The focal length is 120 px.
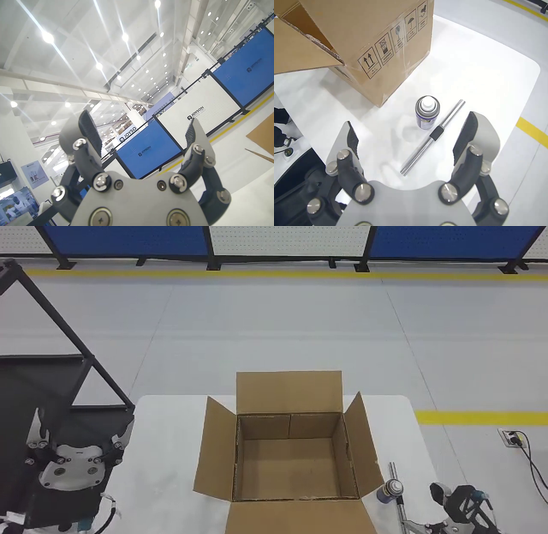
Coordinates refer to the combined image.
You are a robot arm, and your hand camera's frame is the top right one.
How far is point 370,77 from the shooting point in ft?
0.708

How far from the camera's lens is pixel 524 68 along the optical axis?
31.6 cm

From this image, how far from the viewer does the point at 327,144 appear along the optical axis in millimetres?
290

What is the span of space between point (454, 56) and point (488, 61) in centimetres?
10.0

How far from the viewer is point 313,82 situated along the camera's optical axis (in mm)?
360

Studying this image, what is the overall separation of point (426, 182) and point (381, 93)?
0.725ft

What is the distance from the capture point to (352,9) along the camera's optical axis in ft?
0.399

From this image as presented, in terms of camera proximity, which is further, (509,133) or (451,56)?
(451,56)

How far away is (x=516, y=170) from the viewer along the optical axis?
0.741 m

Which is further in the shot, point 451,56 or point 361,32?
point 451,56

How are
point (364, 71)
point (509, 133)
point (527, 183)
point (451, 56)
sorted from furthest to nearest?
point (527, 183)
point (451, 56)
point (509, 133)
point (364, 71)

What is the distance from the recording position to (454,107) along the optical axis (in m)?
0.283

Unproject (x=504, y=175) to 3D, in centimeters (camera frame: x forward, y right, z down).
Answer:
(73.8, 61.0, 41.2)

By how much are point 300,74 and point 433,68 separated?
45.4 cm

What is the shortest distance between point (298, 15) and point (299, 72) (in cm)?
19.3

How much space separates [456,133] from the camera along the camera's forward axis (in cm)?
27.4

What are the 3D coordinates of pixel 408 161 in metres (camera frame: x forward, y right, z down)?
(0.260, -0.009, 0.112)
